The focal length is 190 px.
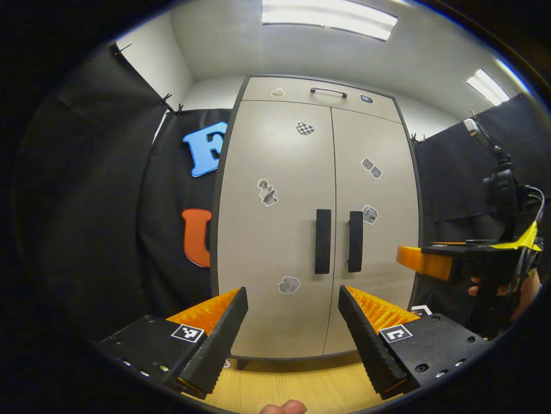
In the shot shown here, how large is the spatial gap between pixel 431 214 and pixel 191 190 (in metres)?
1.40

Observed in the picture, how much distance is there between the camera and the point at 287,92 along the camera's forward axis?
0.42 meters

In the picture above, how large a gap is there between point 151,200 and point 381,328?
3.029 ft

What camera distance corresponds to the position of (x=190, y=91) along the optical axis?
4.744ft

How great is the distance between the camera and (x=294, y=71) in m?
1.50

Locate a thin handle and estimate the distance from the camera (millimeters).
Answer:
(328, 92), 432 millimeters

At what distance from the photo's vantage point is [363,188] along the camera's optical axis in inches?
14.48

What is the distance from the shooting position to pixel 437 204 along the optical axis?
84.2cm

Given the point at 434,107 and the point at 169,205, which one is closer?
the point at 169,205

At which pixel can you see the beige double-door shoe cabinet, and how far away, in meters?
(276, 230), 0.351 meters

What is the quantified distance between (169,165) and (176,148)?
0.12m

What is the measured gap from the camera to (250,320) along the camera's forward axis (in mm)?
317

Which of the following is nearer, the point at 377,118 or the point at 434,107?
the point at 377,118

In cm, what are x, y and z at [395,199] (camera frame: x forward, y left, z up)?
(36.5, -27.9, 2.1)

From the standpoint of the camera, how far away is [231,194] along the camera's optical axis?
0.36 m

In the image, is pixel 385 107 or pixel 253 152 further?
pixel 385 107

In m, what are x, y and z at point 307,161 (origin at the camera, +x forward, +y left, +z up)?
(0.376, -0.066, 0.110)

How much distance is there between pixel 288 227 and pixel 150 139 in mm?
846

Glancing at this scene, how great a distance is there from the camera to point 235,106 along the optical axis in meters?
0.40
